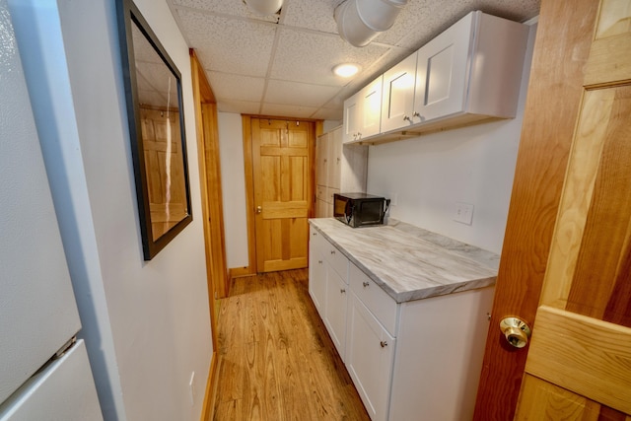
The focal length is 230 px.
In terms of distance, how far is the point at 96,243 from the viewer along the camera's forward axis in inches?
18.6

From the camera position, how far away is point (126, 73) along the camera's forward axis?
0.60 m

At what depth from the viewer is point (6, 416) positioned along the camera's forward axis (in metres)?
0.29

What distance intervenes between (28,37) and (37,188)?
257 millimetres

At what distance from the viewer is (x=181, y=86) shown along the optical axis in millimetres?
1117

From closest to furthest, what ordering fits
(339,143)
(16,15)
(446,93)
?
(16,15) < (446,93) < (339,143)

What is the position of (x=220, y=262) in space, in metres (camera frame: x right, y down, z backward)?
(-1.04, 0.57, -2.56)

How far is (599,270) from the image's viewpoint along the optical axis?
0.56 metres

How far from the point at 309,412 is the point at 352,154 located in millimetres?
2088

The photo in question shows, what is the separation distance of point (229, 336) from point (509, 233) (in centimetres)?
213

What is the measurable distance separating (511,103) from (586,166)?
81cm

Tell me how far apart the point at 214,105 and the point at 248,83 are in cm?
70

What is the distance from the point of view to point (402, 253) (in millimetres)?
1402

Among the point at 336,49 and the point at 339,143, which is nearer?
the point at 336,49

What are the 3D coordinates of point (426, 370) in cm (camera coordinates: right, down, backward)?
(52, 75, -111)

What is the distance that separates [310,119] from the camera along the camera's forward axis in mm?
3088

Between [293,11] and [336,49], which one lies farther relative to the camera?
[336,49]

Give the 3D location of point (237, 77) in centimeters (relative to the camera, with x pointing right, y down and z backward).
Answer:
(-58, -99, -174)

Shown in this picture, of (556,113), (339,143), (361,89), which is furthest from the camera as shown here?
(339,143)

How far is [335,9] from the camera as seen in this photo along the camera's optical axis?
40.3 inches

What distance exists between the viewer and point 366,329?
130 cm

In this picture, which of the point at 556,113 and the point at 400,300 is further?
the point at 400,300

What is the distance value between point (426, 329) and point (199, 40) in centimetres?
186
